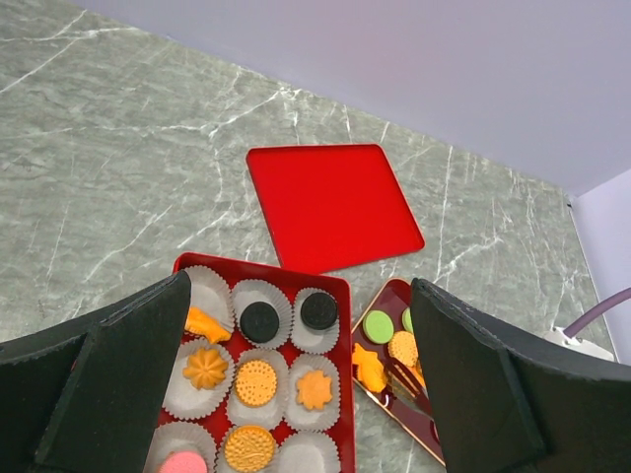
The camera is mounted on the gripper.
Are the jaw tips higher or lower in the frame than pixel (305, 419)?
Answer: Higher
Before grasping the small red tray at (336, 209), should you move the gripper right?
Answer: Yes
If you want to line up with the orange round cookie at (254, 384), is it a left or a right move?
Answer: Left
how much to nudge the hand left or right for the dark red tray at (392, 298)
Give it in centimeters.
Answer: Right by 11.5 cm
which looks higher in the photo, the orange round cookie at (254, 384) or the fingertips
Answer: The fingertips
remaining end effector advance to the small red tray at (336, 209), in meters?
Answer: 0.322 m
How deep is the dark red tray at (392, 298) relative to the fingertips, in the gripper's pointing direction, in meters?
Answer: 0.204 m
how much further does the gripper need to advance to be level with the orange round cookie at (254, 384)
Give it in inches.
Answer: 2.4 in
